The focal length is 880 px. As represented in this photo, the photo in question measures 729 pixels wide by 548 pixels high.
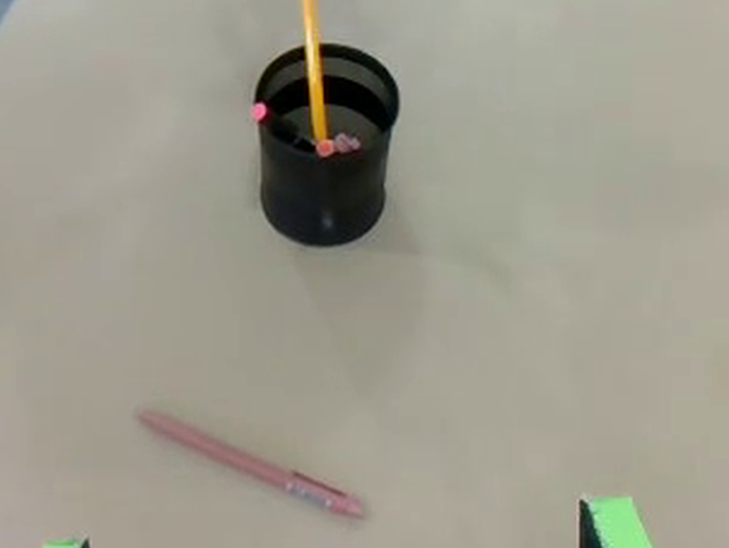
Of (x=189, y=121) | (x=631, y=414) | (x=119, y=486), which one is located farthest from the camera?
(x=189, y=121)

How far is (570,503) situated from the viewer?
492 millimetres

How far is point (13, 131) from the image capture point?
0.587m

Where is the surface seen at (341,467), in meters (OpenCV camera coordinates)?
(-0.013, 0.110, 0.494)

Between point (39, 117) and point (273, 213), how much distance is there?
197mm

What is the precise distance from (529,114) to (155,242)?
0.279 m

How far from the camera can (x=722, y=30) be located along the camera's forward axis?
68.1 centimetres

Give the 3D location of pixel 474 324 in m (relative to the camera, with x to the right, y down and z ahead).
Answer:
(0.068, 0.031, 0.541)

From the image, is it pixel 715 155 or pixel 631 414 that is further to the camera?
pixel 715 155

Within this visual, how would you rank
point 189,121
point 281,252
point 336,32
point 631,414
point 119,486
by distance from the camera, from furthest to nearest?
point 336,32 > point 189,121 > point 281,252 > point 631,414 > point 119,486

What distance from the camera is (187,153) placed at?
587mm

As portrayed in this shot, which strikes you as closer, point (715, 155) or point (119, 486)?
point (119, 486)

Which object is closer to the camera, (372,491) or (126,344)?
(372,491)

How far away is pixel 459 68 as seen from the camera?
25.02 inches

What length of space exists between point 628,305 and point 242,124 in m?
0.289

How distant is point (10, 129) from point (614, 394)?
1.474 feet

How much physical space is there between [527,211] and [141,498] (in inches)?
12.19

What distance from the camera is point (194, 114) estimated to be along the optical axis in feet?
1.973

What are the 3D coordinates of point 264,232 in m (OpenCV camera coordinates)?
(-0.064, -0.027, 0.562)

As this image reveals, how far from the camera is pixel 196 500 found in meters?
0.478

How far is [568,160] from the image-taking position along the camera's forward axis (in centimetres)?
60.4

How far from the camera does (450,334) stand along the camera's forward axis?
53.7cm

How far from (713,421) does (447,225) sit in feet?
0.702
